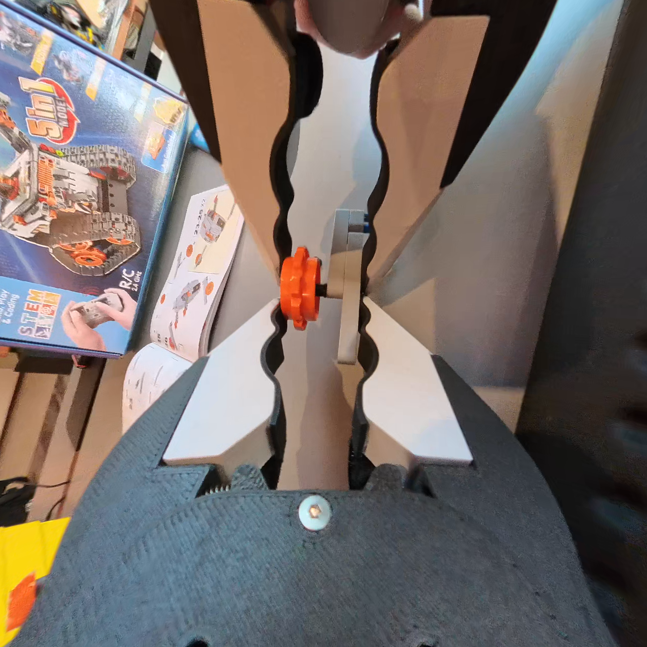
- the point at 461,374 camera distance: 4.8 in
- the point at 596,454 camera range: 3.1 in
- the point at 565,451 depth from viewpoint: 3.3 in
